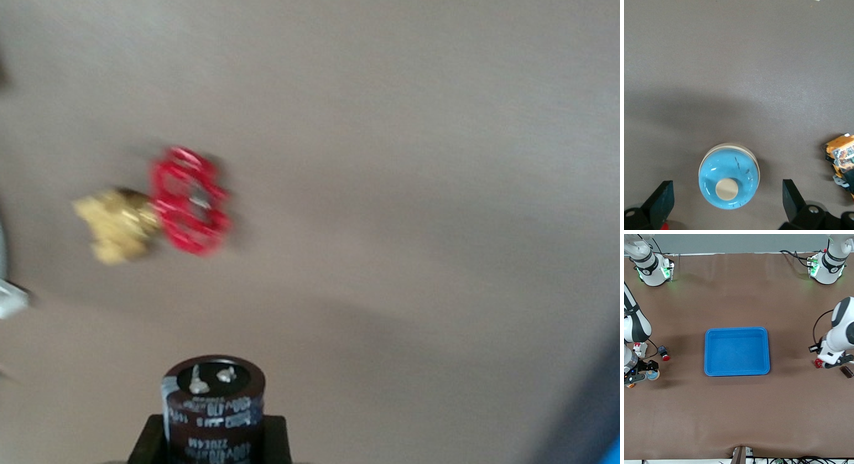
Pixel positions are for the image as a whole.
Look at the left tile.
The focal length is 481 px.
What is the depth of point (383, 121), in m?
0.234
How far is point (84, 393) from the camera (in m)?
0.311
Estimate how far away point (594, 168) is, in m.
0.232
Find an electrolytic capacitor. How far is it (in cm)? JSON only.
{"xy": [214, 440], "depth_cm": 13.4}
